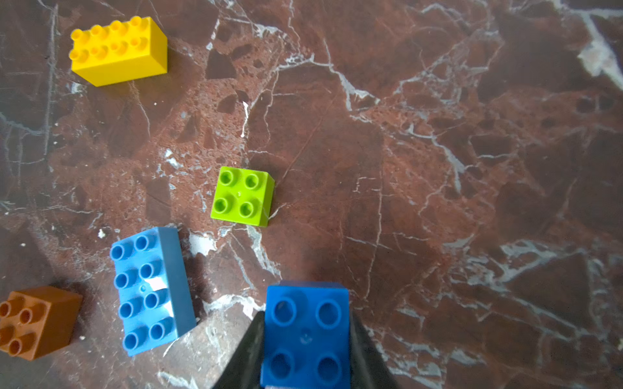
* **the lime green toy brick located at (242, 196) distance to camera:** 5.4 inches.
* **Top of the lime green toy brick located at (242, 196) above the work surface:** 0.9 inches.
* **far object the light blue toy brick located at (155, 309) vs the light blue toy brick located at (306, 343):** The light blue toy brick located at (155, 309).
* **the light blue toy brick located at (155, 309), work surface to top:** 0.9 inches.
